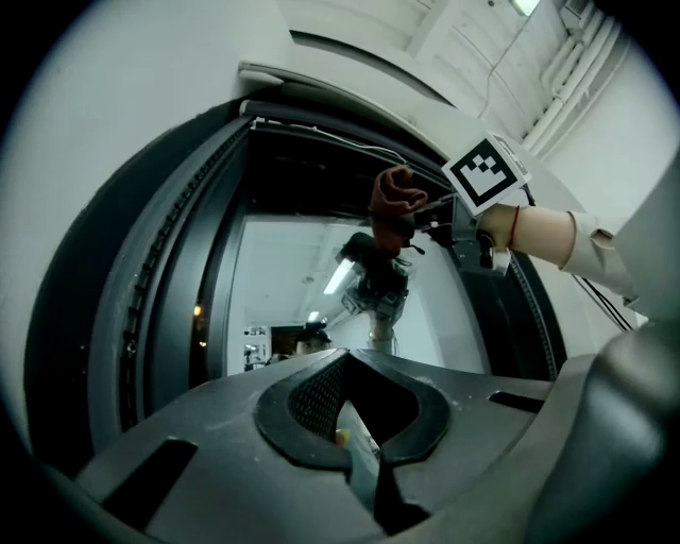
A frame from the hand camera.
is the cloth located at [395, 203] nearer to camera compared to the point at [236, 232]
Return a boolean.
true
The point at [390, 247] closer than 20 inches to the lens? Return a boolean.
true
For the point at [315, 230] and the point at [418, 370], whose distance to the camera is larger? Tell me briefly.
The point at [315, 230] is the farther one.
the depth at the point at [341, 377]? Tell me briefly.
The depth is 3.7 inches.
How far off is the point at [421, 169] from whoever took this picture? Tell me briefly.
13.8 inches.
